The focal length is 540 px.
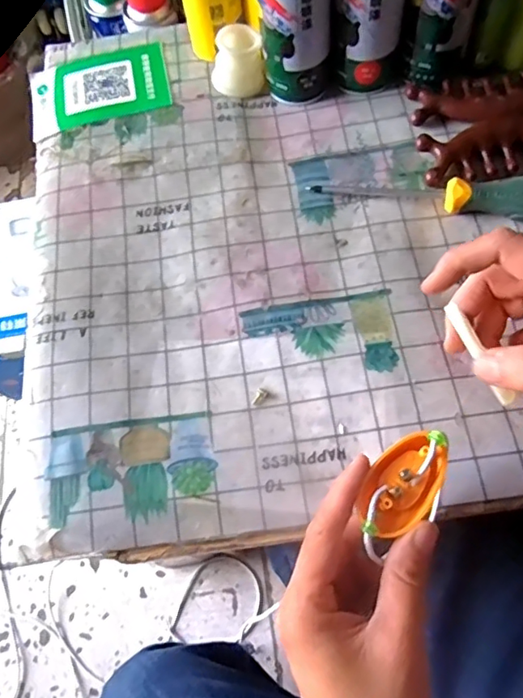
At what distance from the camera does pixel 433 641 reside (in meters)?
0.410

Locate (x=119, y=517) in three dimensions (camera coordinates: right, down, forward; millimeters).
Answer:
(-82, 97, 310)

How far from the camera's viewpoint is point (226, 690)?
0.470m

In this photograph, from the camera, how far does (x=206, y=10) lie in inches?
16.44

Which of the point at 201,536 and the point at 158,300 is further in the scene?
the point at 158,300

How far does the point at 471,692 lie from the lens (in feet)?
1.263

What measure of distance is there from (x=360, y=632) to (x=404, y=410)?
5.07 inches

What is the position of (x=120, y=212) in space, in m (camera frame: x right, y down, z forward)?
(-0.106, -0.102, 0.401)

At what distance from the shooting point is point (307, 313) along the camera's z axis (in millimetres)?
351

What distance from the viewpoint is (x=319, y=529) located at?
0.829 feet

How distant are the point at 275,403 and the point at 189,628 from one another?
78.2cm

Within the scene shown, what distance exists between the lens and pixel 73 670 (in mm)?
935

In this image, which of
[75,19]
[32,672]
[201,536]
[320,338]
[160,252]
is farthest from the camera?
[32,672]

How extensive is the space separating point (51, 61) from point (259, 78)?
0.194 meters

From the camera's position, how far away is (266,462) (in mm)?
318

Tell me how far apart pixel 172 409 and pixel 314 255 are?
0.469ft

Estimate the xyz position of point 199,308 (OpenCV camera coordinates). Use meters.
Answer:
(-0.042, -0.027, 0.365)

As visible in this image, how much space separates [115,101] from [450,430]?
36.8 cm

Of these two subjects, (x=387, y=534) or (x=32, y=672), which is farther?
(x=32, y=672)

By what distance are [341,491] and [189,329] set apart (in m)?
0.156

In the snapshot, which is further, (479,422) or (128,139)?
(128,139)

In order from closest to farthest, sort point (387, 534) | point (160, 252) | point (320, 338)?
point (387, 534) < point (320, 338) < point (160, 252)

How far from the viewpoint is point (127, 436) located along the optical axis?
32.9 cm
